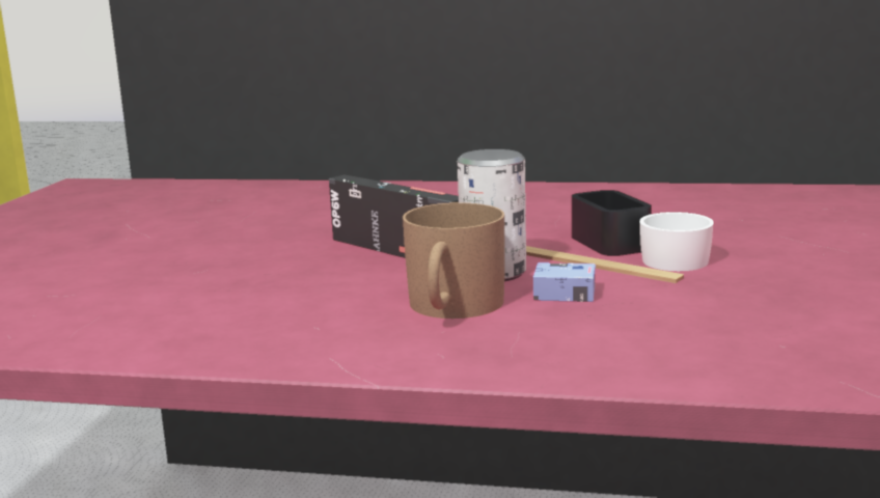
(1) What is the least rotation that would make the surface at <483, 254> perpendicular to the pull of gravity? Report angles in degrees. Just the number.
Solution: 89
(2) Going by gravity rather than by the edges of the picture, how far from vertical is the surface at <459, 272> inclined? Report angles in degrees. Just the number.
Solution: 2
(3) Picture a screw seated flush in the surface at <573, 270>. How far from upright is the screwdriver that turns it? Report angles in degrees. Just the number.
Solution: 0
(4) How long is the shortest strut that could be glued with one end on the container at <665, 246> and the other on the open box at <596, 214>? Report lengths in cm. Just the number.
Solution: 0.7
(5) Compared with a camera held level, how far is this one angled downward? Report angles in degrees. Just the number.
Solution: 17
